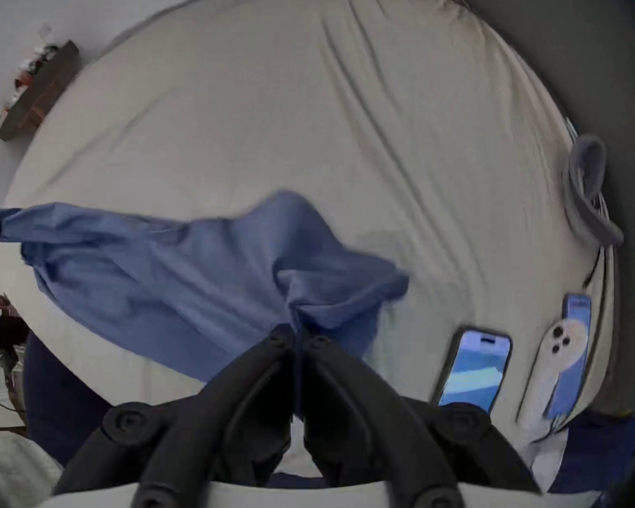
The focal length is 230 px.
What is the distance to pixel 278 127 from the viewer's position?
0.27 m

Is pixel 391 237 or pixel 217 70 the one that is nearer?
pixel 391 237

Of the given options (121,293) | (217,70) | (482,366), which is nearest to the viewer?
(482,366)

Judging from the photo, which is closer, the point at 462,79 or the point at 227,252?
the point at 227,252

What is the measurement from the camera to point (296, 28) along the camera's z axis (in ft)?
1.13

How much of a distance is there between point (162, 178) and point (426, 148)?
347mm

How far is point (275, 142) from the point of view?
0.26 m

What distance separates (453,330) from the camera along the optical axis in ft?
0.66

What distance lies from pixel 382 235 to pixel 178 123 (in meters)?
0.34

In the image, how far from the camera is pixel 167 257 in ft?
0.69

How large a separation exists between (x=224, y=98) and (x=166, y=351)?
0.36 meters

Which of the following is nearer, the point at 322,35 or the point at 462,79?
the point at 462,79

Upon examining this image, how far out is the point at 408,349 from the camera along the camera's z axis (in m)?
0.20

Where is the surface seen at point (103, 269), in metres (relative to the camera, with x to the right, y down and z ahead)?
(-0.273, 0.029, 0.216)

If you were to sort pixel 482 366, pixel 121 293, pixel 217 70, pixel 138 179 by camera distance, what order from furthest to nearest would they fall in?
pixel 217 70, pixel 138 179, pixel 121 293, pixel 482 366

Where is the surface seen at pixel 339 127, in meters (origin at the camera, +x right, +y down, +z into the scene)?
(0.030, -0.155, 0.260)

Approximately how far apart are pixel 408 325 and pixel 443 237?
95 millimetres

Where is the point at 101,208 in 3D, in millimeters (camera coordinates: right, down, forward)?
(-340, -64, 257)

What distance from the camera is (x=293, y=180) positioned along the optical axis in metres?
0.24

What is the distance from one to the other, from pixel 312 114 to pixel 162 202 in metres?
0.23

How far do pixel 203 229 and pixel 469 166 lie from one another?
1.043ft

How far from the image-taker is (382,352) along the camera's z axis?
0.20 m

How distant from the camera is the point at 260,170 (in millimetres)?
251
